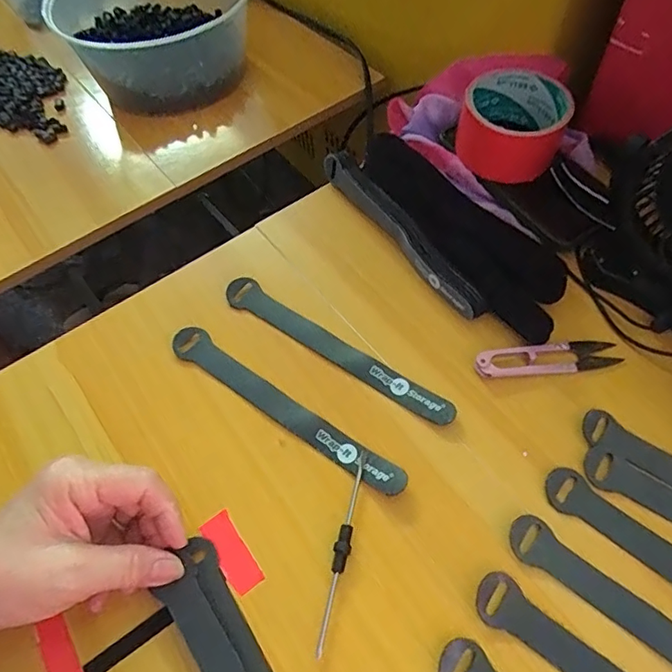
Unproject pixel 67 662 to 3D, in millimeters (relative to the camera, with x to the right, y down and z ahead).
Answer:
(-147, 179, 281)

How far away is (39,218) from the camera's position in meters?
0.682

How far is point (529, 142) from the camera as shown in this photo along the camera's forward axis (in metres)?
0.414

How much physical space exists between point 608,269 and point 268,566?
1.054 feet

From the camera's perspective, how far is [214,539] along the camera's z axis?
311 millimetres

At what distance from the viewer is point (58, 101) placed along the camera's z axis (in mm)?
658

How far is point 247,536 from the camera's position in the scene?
0.311 metres

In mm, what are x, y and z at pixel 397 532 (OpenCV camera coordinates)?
(37, 117, 306)

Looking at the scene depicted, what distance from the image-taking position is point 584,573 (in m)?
0.292

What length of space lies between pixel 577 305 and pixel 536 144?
0.460 ft

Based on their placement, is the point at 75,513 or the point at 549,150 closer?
the point at 75,513

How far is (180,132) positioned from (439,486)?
554 mm

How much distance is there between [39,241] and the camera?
2.311 ft

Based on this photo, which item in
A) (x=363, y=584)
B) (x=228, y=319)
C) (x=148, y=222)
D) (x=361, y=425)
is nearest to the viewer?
(x=363, y=584)

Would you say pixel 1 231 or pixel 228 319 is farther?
pixel 1 231

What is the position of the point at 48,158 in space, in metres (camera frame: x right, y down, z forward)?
(-0.355, -0.219, 0.632)

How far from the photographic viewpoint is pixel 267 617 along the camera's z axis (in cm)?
28.7

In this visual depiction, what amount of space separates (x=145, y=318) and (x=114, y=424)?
0.282 ft

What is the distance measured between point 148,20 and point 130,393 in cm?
54.5

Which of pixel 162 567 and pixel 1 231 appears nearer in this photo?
pixel 162 567

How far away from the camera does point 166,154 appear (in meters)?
0.636

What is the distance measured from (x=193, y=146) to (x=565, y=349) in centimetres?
51.2

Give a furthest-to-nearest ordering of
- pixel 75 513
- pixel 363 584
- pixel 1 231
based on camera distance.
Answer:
pixel 1 231
pixel 363 584
pixel 75 513
